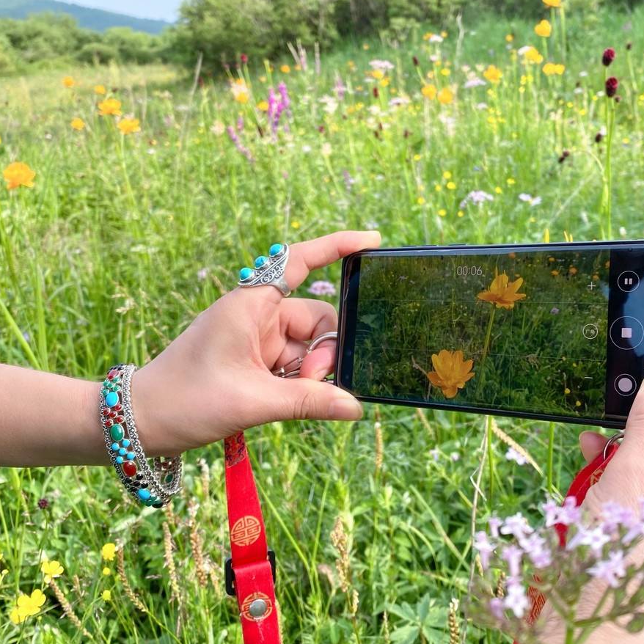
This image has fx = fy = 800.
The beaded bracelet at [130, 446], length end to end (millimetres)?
I'd put the beaded bracelet at [130, 446] at 68 mm.

